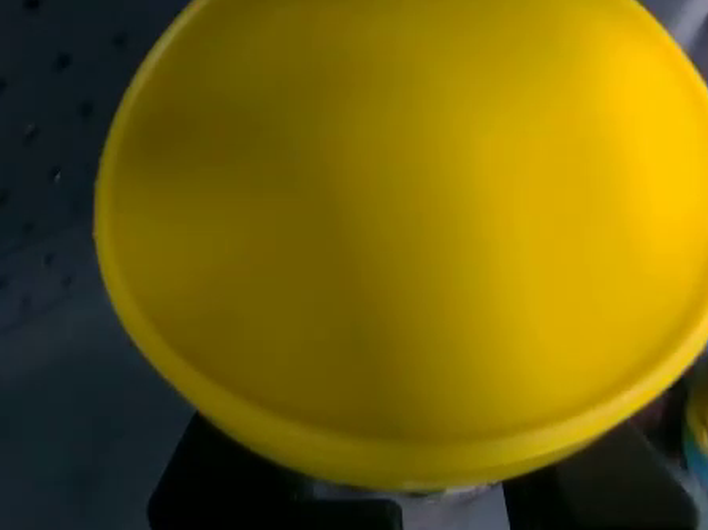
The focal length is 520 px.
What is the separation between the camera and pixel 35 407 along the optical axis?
28.0 cm

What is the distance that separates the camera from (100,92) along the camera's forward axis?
25.1cm

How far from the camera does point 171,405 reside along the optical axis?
0.283 metres

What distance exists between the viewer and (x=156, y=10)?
9.60 inches

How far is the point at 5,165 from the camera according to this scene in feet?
0.802

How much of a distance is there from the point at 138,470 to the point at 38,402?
72mm

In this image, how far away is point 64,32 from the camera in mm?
225

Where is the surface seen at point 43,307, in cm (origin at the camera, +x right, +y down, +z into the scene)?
(-18.3, 2.5, 30.3)

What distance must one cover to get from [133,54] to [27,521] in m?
0.233

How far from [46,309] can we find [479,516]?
0.268 m

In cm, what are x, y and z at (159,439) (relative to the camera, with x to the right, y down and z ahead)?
(-10.3, 9.3, 27.3)

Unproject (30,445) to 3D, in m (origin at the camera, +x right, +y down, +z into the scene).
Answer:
(-0.170, 0.095, 0.270)

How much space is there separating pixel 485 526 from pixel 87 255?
26.1 centimetres

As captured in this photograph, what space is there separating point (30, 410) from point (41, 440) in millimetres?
19

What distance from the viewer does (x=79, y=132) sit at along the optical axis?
25.6cm

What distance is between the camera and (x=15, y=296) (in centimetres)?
28.7

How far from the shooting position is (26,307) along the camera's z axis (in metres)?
0.296

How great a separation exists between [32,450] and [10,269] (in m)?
0.096
